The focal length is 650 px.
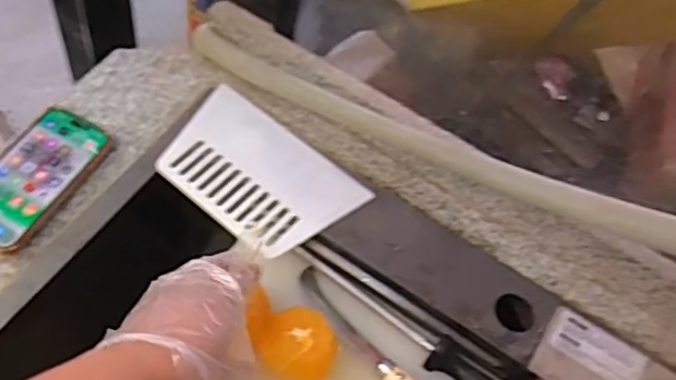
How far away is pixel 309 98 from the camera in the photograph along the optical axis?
582mm

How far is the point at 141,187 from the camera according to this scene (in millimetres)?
570

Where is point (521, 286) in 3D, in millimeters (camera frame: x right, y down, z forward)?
(155, 84, 579)

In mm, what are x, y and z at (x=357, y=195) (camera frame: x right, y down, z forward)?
(15, 6, 597)

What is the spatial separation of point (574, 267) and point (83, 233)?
43.3cm

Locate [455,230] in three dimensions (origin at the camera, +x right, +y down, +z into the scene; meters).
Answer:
(0.104, 0.038, 0.608)

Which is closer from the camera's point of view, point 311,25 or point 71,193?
point 71,193

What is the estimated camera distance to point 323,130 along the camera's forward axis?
0.645 metres

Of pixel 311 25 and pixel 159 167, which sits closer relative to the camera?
pixel 159 167

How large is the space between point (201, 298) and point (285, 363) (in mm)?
113

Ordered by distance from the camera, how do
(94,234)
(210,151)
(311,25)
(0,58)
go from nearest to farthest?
(94,234)
(210,151)
(311,25)
(0,58)

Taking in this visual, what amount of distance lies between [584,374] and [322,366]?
0.683 ft

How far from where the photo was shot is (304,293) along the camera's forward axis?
0.594 metres

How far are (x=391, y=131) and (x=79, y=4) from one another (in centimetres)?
33.4

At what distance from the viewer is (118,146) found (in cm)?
59.6

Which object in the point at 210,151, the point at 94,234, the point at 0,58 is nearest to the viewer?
the point at 94,234

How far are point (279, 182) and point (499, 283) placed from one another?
21.2 cm

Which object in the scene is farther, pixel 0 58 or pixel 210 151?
pixel 0 58

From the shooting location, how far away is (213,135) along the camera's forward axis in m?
0.609

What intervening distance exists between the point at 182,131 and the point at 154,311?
0.245 m

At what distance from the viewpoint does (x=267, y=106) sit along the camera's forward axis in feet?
2.121

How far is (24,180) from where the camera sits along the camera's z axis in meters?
0.537

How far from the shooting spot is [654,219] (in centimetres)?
45.6
